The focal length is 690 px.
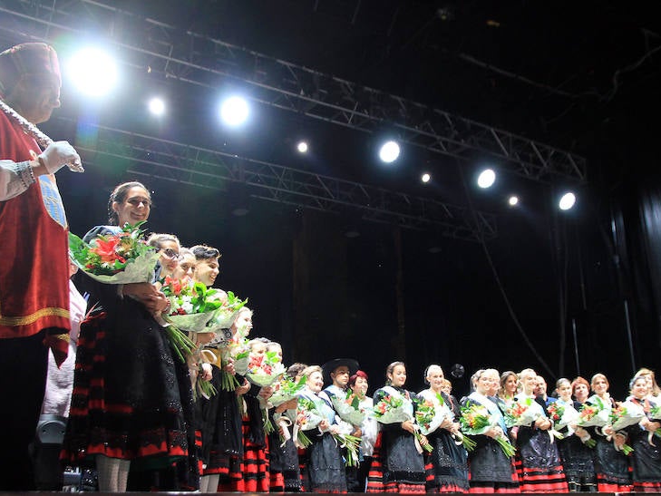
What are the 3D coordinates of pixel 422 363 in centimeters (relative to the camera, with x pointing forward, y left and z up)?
(1222, -164, -204)

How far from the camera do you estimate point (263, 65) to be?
7.89 metres

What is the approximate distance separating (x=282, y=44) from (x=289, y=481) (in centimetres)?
479

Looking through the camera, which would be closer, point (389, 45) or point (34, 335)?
point (34, 335)

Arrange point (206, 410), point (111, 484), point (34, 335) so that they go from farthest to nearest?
point (206, 410), point (111, 484), point (34, 335)

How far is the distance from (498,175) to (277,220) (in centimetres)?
351

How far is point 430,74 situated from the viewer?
8.51m

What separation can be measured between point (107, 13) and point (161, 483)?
556 centimetres

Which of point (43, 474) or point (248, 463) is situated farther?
point (248, 463)

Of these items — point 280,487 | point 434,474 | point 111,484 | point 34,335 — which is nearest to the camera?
point 34,335

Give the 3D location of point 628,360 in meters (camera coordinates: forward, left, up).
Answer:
(9.66, -4.13, -1.56)

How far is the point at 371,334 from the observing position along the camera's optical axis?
11.7 meters

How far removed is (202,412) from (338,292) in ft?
25.3

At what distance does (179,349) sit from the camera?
9.35 ft

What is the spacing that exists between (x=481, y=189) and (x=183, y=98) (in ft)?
16.8

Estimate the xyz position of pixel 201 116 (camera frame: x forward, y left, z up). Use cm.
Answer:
(865, 163, 167)

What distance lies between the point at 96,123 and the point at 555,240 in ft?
23.1

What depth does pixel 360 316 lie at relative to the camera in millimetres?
11636

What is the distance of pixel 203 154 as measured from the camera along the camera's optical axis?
926 centimetres

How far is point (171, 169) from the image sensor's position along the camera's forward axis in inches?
367

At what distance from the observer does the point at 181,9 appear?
275 inches

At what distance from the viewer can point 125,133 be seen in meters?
8.44

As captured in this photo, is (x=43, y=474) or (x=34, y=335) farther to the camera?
(x=43, y=474)
